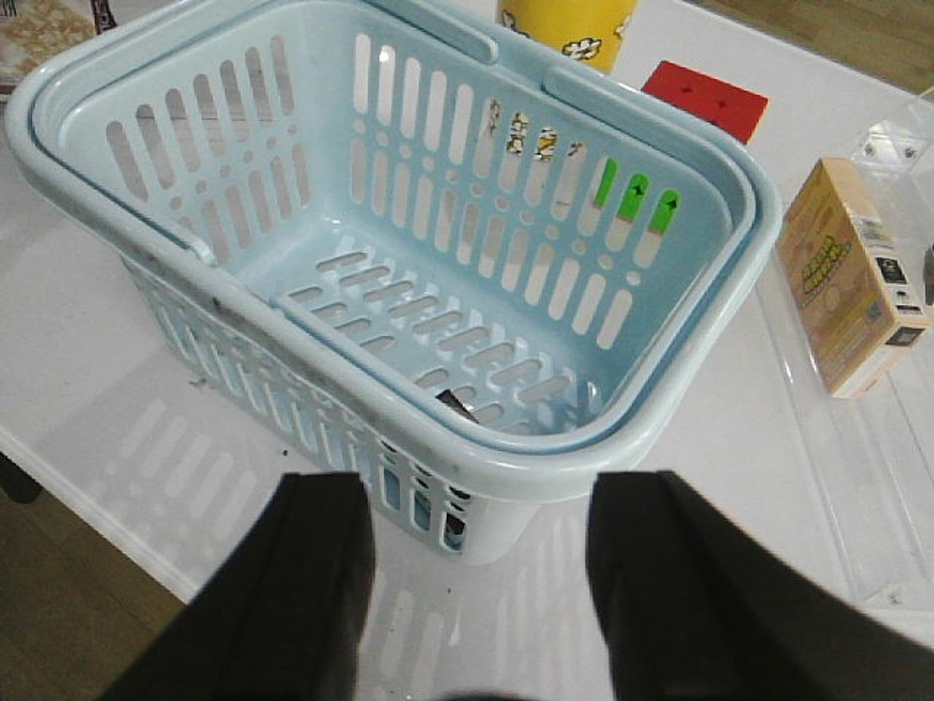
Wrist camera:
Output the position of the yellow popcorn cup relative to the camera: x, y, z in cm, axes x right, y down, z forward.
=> [8.8, -21.6, 51.6]
